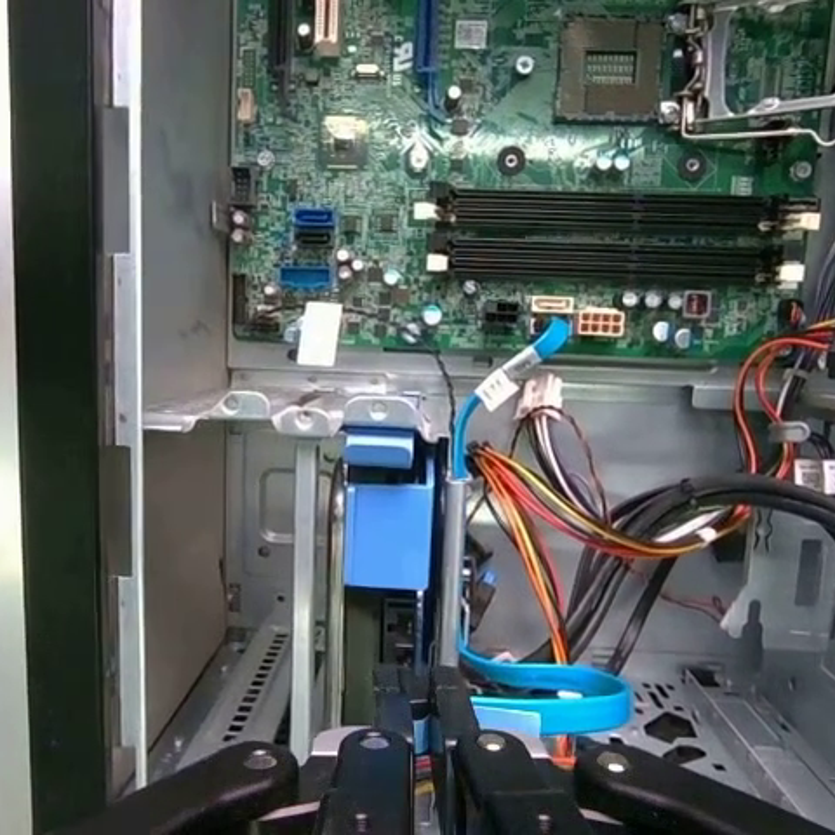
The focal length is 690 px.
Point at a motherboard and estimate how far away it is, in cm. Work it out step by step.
Pixel: (467, 173)
Opposite edges: (230, 180), (811, 180)
Size in pixels = 811 - 230 = 581 px
Real size ≈ 24.0 cm
Distance from the camera = focal length · real size / size in pixels = 690 · 24.0 / 581 = 28.5 cm
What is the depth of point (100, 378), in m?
0.155
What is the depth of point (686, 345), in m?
0.284
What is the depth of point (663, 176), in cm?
28.4
